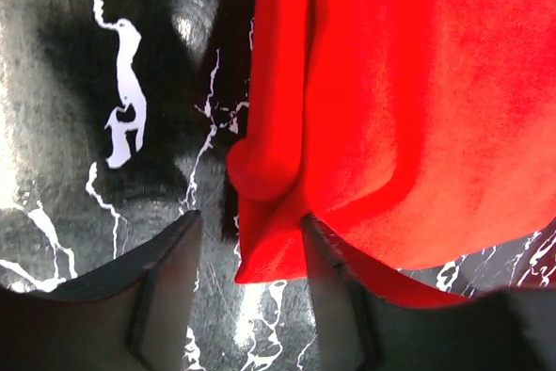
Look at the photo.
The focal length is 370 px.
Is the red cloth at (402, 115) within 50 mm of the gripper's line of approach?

nope

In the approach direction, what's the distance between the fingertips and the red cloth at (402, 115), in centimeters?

2.3 cm forward.

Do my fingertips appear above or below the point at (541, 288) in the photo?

Above.

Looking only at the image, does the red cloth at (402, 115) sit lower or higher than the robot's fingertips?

Higher.

